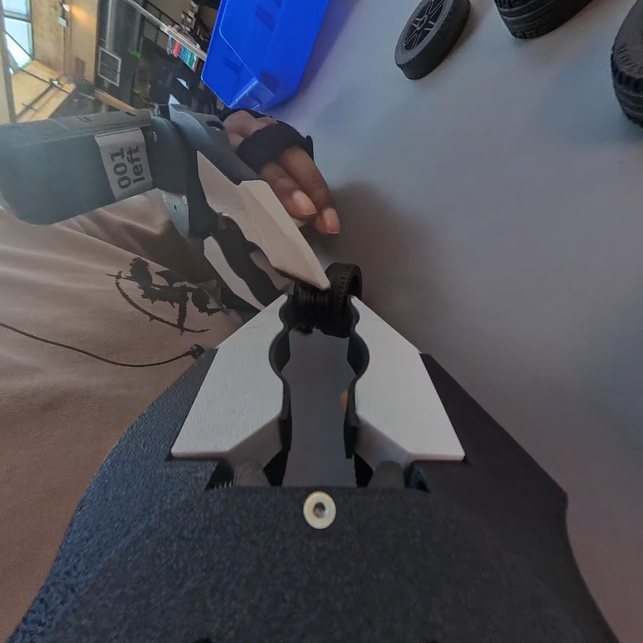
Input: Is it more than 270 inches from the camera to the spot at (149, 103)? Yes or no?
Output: No.
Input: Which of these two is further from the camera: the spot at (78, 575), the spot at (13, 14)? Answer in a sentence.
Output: Between the spot at (78, 575) and the spot at (13, 14), the greater distance from the camera belongs to the spot at (13, 14).
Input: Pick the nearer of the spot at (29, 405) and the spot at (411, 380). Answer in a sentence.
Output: For the spot at (29, 405) versus the spot at (411, 380), closer to the camera is the spot at (411, 380).
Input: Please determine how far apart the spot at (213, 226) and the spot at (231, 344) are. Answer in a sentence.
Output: From the spot at (213, 226) to the spot at (231, 344) it is 4.9 inches.
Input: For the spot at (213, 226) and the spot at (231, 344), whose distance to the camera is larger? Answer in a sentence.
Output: Depth comparison of the spot at (213, 226) and the spot at (231, 344): the farther is the spot at (213, 226).
